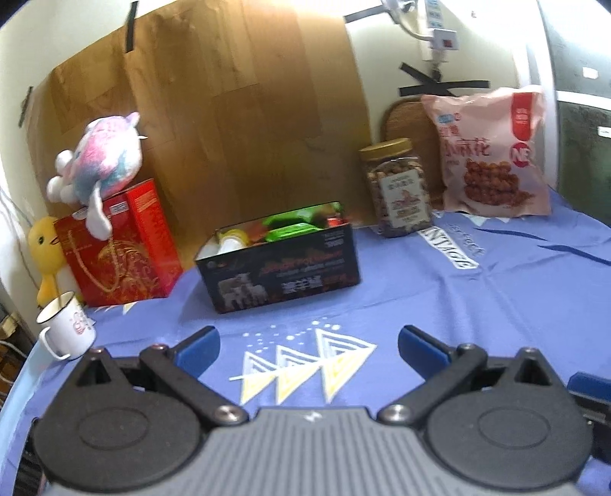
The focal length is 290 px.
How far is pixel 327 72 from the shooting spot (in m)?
0.412

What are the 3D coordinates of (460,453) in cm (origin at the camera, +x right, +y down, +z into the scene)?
(2.9, 3.7, 4.1)

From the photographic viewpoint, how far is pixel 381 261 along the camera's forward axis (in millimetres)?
403

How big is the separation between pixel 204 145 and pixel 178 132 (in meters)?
0.059

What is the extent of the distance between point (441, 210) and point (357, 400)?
43.5 centimetres

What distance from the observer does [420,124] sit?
1.522 ft

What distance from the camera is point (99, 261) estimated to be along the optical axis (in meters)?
0.401

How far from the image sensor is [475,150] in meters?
0.398

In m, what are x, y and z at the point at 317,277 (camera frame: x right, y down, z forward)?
(0.006, 0.019, 0.356)

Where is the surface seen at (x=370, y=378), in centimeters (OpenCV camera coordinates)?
(5.1, 10.4, 23.5)

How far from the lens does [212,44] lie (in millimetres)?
363

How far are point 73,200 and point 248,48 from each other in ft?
1.302

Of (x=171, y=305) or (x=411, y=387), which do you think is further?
(x=171, y=305)

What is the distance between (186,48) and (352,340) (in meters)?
0.536

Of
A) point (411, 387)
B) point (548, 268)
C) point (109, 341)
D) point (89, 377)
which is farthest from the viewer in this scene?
point (109, 341)

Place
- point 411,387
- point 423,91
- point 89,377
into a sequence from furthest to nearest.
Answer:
point 423,91
point 411,387
point 89,377

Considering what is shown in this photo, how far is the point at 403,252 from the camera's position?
40.7 centimetres

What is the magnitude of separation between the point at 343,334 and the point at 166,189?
0.431 metres

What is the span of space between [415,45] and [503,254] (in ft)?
1.373

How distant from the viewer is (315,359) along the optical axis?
0.879ft

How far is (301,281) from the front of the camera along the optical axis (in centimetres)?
35.7

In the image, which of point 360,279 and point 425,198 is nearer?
point 360,279

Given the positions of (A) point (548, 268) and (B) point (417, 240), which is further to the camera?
(B) point (417, 240)
